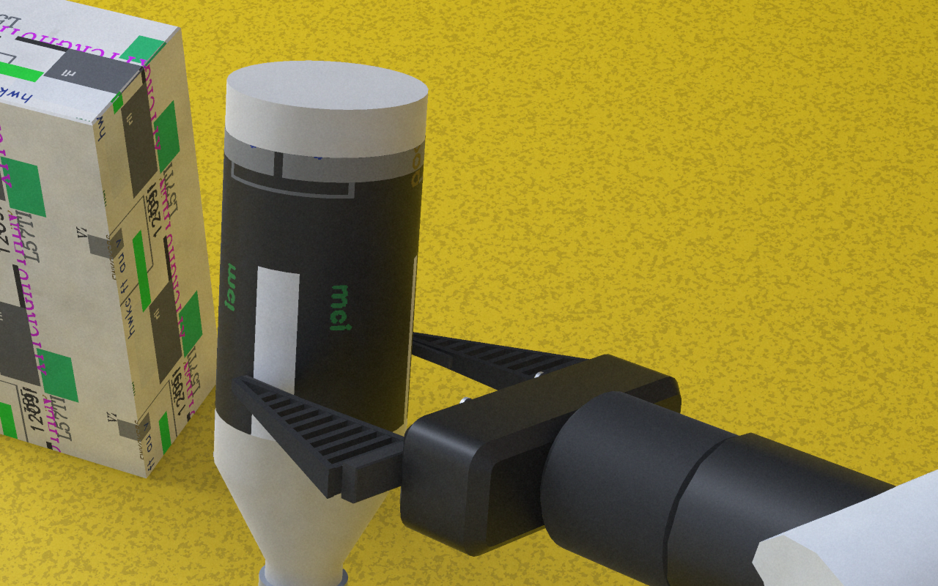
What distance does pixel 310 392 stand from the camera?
0.71 meters

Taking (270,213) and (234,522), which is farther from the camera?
(234,522)

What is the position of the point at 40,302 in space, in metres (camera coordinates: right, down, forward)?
(-0.158, 0.003, 0.847)

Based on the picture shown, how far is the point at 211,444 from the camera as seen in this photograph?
35.57 inches

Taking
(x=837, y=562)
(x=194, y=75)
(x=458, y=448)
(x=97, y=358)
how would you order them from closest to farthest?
(x=837, y=562), (x=458, y=448), (x=97, y=358), (x=194, y=75)

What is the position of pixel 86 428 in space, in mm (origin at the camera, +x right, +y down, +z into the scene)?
(-148, 52, 884)

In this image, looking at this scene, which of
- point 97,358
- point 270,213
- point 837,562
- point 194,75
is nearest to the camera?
point 837,562

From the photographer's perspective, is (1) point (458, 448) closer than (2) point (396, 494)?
Yes

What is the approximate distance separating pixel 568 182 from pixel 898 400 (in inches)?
7.56

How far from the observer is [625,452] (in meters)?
0.64

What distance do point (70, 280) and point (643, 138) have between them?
0.32 m

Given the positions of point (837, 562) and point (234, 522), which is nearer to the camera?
point (837, 562)

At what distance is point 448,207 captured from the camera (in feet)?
3.33

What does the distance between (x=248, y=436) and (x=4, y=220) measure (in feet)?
0.52

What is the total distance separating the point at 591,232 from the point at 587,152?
0.06 m

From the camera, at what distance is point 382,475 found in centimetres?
65.6

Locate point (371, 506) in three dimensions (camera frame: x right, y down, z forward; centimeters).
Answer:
(-3.2, 6.9, 74.4)

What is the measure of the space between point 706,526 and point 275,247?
0.554 ft

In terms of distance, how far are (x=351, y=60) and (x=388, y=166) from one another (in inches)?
16.12

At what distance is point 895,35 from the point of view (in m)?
1.11

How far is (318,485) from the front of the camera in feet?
2.15

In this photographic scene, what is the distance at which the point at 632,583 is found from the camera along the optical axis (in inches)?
33.26

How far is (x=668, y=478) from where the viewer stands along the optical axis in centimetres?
62.9
